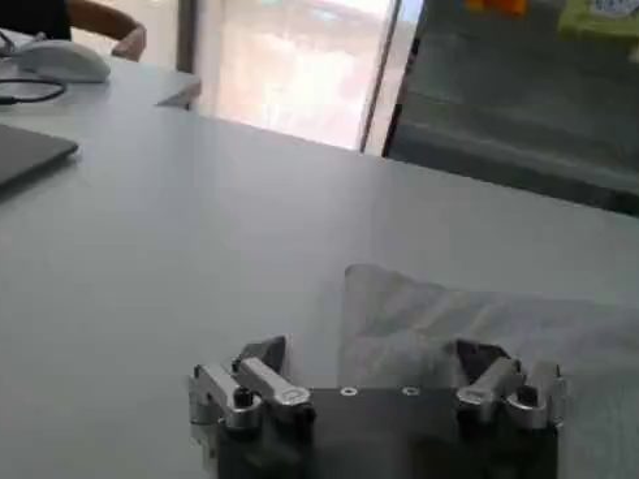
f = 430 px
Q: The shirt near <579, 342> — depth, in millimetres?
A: 272 millimetres
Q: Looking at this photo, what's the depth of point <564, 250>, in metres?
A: 0.421 metres
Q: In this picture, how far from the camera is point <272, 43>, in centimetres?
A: 156.9 centimetres
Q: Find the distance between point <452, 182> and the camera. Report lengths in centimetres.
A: 52.8 centimetres
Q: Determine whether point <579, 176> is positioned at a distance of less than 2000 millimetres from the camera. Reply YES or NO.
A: YES
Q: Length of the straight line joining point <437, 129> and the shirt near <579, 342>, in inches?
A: 35.2 inches
